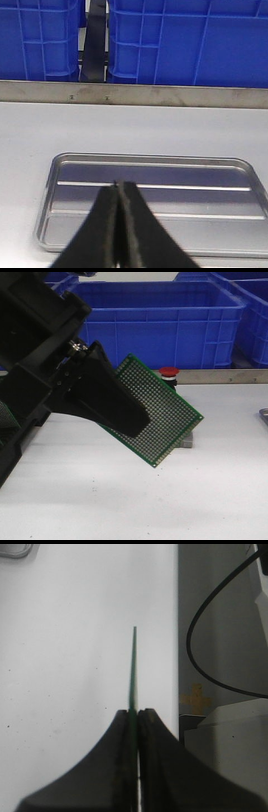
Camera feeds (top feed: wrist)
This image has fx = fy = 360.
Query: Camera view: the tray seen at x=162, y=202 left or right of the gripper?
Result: From what I can see, right.
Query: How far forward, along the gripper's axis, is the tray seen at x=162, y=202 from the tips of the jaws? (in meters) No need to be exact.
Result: 0.23 meters more.
